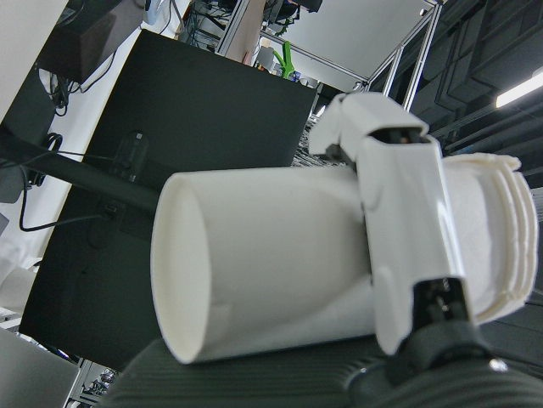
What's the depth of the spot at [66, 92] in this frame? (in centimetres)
62.0
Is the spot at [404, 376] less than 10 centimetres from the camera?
yes
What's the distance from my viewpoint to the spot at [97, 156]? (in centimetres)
61.1
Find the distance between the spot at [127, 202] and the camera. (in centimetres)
60.7
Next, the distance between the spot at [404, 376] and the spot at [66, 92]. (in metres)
0.682
